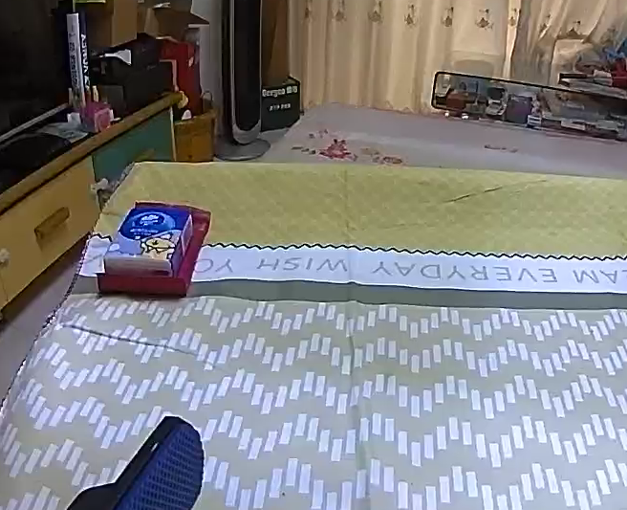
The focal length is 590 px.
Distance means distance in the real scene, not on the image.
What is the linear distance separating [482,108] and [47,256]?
77.61 inches

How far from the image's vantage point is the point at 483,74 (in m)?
2.835

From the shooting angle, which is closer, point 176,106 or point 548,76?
point 176,106

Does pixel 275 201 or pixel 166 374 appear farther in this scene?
pixel 275 201

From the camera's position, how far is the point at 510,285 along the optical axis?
42.8cm

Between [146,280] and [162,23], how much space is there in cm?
214.4

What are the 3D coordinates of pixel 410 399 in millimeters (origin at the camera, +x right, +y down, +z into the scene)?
(54, 83, 329)

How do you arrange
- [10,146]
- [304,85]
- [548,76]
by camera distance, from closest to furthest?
[10,146]
[548,76]
[304,85]

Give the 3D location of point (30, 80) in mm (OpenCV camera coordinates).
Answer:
(-1015, -593, 1827)

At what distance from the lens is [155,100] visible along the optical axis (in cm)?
221.7

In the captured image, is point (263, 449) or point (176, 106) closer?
point (263, 449)

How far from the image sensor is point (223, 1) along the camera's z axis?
239.8cm

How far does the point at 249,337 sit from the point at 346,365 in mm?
69

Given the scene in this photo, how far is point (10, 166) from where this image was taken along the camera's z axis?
1.619 m

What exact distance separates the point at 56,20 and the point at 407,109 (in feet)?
5.742

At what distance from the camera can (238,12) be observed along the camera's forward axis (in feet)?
7.832

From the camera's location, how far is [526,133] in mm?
2430

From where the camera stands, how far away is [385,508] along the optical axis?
0.868 feet

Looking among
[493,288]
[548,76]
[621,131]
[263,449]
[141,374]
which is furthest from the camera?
[548,76]

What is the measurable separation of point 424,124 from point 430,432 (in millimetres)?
2381

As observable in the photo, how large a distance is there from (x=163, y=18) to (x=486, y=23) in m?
1.618

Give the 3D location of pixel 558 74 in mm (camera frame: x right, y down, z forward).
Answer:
(1196, -921, 2661)

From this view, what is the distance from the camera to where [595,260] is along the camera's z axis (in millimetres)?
454
